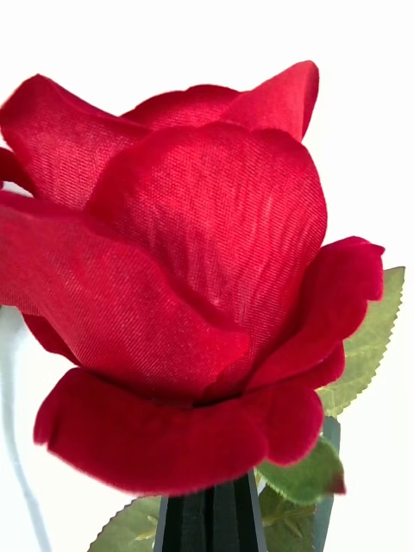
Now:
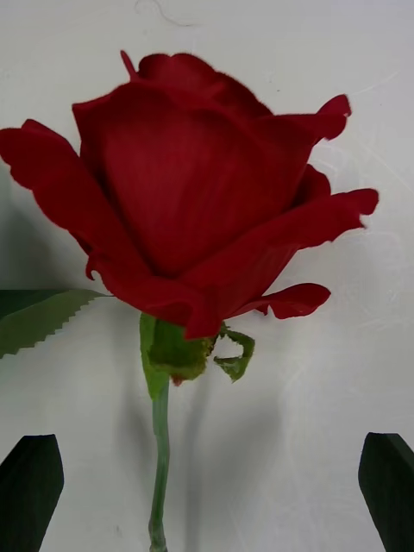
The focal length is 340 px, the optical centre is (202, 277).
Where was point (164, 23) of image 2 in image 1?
out of view
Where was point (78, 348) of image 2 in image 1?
out of view
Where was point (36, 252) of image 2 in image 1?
out of view
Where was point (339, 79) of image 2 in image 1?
out of view
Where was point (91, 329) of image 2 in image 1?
out of view
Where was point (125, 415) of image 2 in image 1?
out of view
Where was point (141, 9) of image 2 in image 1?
out of view
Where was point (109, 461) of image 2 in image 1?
out of view
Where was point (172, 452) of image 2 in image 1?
out of view
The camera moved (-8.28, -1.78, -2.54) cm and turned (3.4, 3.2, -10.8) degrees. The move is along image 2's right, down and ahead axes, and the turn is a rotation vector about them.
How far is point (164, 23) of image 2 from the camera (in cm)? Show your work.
Same point in image 1: out of view, so can't triangulate
Estimated depth ~ 12.7 cm
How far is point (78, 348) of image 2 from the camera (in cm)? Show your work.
Same point in image 1: out of view, so can't triangulate
Estimated depth ~ 13.5 cm
